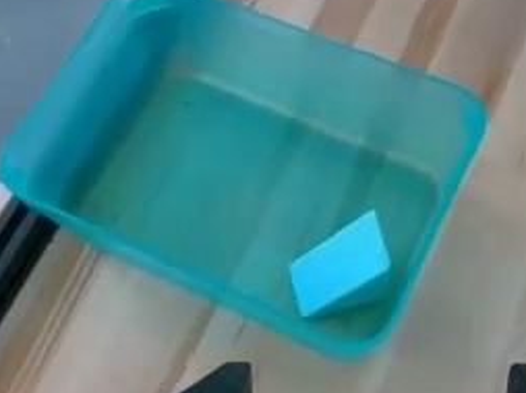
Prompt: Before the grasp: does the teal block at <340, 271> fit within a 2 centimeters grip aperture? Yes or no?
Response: no

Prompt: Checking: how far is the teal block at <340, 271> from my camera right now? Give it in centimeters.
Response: 30.4 centimeters

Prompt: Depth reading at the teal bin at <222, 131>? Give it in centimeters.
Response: 35.7 centimeters

